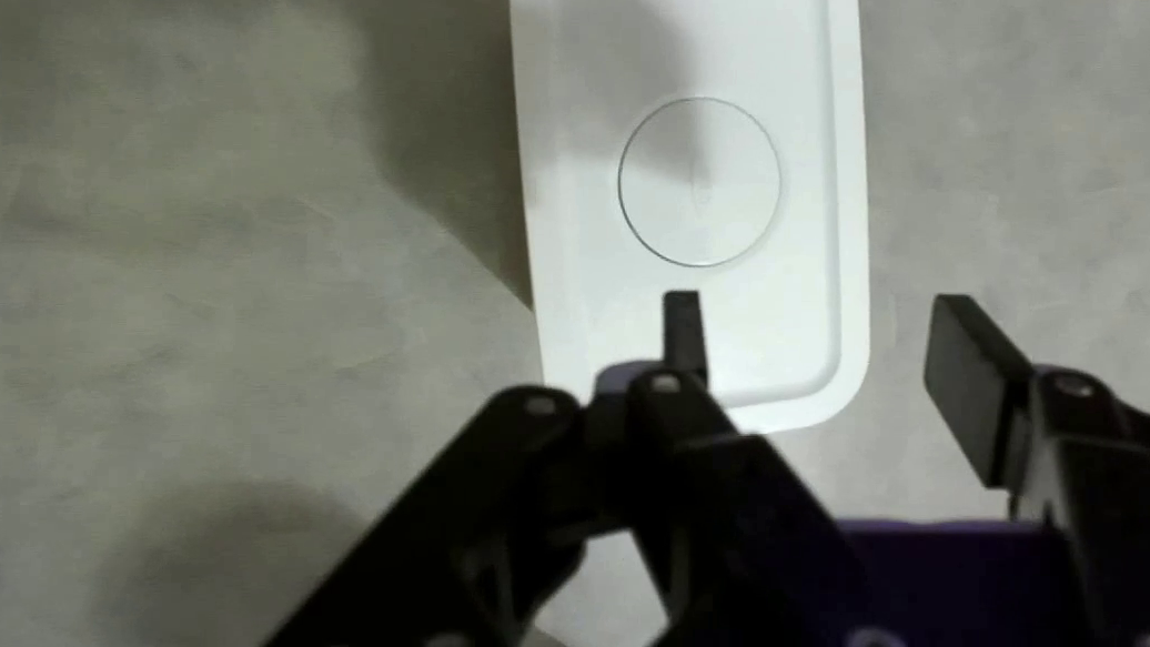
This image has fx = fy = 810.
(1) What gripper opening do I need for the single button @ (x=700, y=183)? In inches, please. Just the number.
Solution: 1.9
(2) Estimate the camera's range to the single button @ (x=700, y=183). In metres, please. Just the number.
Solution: 0.241
